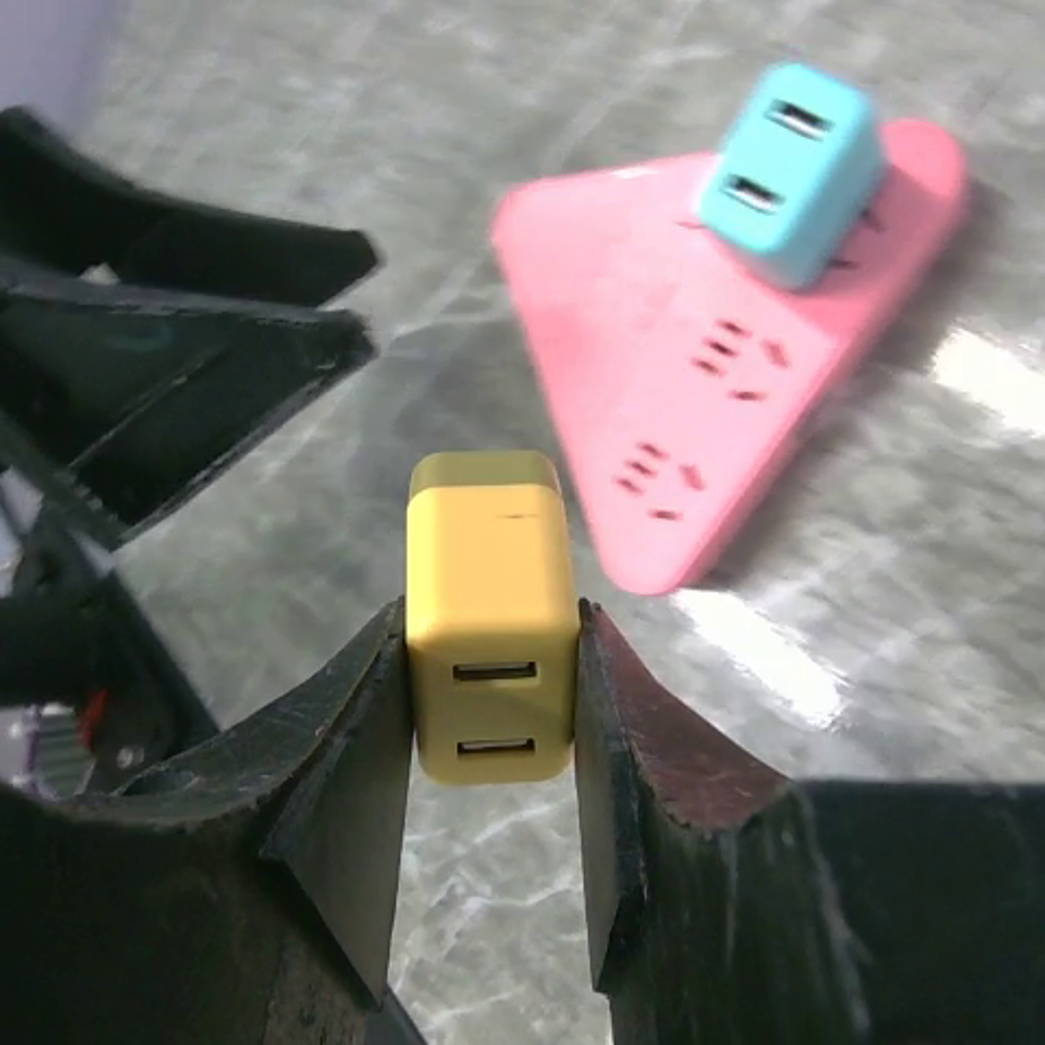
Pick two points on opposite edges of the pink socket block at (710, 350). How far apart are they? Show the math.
Real size: about 10.8 cm
Opposite edges: (548, 404), (914, 284)
Size in the image = sqrt((914 - 548)^2 + (404 - 284)^2) = 385 px
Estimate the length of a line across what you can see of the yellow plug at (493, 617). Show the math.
Real size: about 2.5 cm
Opposite edges: (406, 617), (578, 617)
Size in the image = 578 - 406 = 172 px
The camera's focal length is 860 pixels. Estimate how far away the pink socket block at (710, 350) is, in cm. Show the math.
Distance from the camera = focal length * real size / size in the image = 860 * 10.8 / 385 = 24.1 cm
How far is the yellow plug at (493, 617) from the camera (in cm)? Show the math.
Distance from the camera = focal length * real size / size in the image = 860 * 2.5 / 172 = 12.5 cm
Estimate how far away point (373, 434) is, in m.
0.38
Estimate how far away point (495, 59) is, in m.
0.35
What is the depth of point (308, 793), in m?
0.08
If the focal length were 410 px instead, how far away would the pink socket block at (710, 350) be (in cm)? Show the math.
Distance from the camera = focal length * real size / size in the image = 410 * 10.8 / 385 = 11.5 cm
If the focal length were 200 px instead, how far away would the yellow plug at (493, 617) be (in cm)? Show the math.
Distance from the camera = focal length * real size / size in the image = 200 * 2.5 / 172 = 2.9 cm
